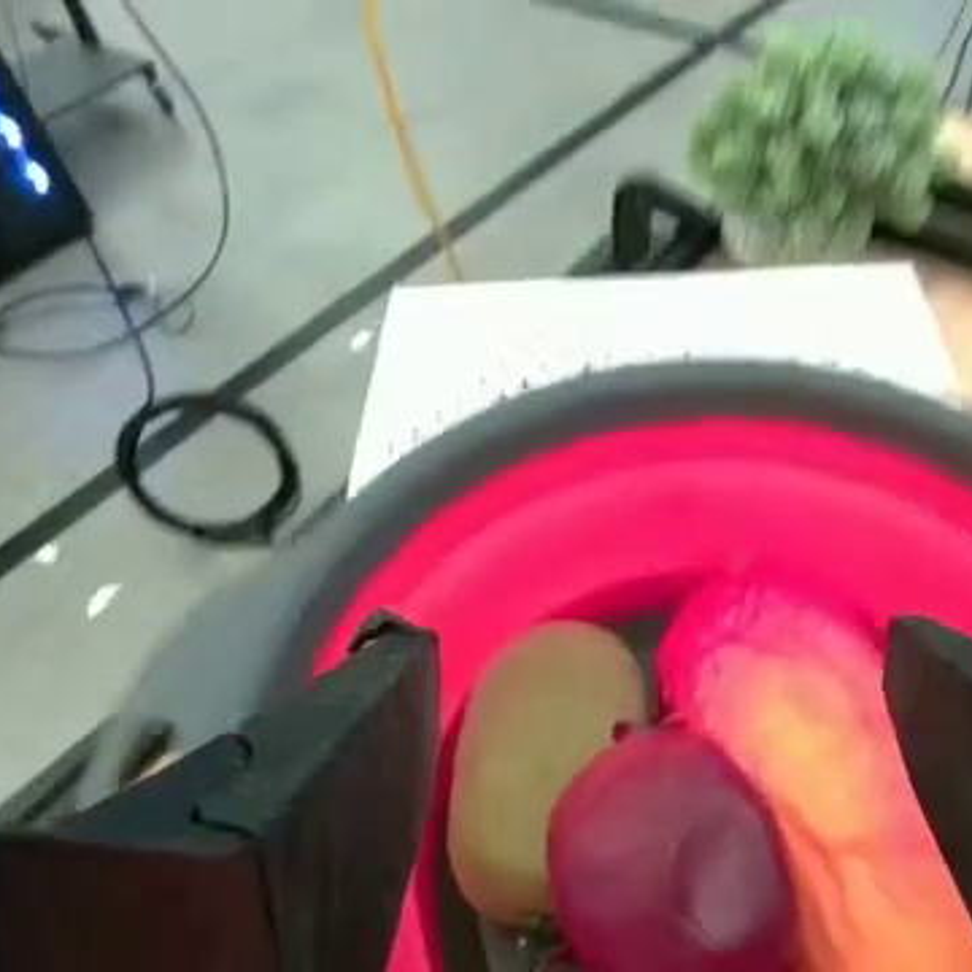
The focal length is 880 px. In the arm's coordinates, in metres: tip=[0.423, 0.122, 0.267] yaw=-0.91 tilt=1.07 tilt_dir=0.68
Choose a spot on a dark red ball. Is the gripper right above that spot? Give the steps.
Dark red ball: pixel (670, 843)
Going straight down, the gripper lands at: (652, 802)
Offset right in the image: about 0.003 m
Offset up in the image: about -0.006 m
Image right, in the arm's axes = (cos(yaw), sin(yaw)) = (cos(-0.91), sin(-0.91)) = (0.614, -0.790)
Image up, in the arm's axes = (-sin(yaw), cos(yaw)) = (0.790, 0.614)
Move = offset right * image right + offset up * image up = 0.003 * (0.614, -0.790) + (-0.006) * (0.790, 0.614) = (-0.003, -0.006) m
Target = tip + move = (0.423, 0.122) + (-0.003, -0.006) = (0.420, 0.116) m
Distance to move = sqrt((-0.003)^2 + (-0.006)^2) = 0.007 m
Lined up (within 0.02 m)? 0.007 < 0.02, so yes
